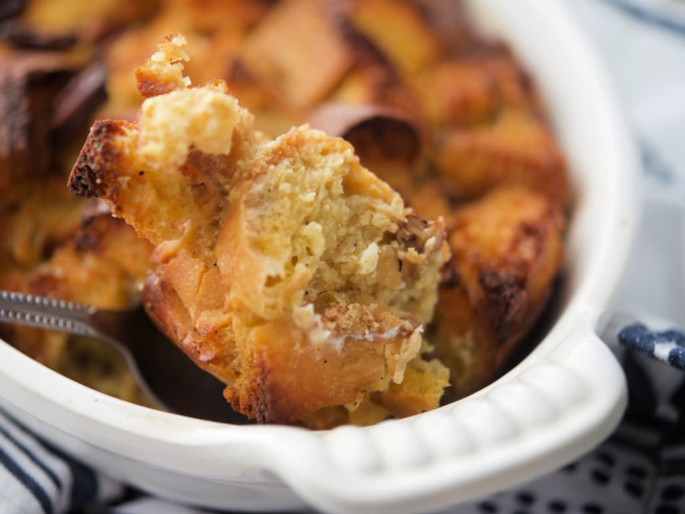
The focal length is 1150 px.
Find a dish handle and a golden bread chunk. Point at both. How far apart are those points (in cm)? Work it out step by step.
Dish handle: at (466, 436), depth: about 24.6 cm
Golden bread chunk: at (273, 253), depth: about 26.4 cm
Difference across the image: about 5.7 cm
Depth difference = 26.4 - 24.6 = 1.8 cm
Distance = sqrt(difference across the image^2 + depth difference^2) = sqrt(5.7^2 + 1.8^2) = 6.0 cm
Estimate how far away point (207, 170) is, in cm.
27.0
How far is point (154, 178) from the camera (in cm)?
26.6
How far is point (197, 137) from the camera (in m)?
0.258
